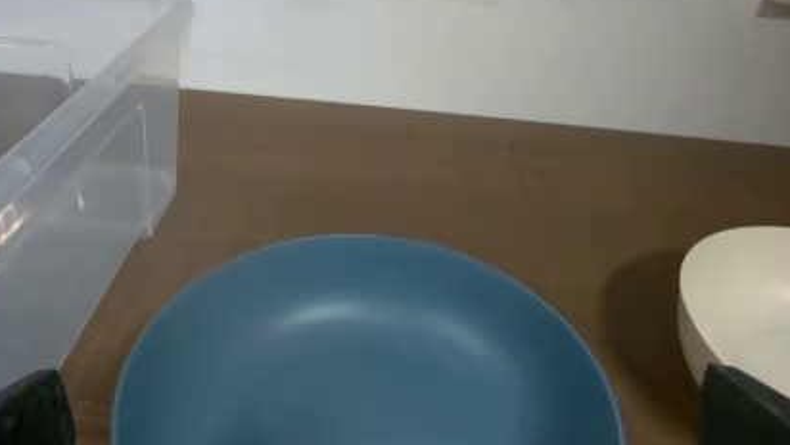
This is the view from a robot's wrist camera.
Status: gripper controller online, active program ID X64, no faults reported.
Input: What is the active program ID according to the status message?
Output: X64
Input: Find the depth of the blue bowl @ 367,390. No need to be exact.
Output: The camera sees the blue bowl @ 367,390 at a depth of 31 cm.
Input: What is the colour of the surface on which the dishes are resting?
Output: The surface is brown.
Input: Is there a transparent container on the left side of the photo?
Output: Yes, there is.
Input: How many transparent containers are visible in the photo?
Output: One container.
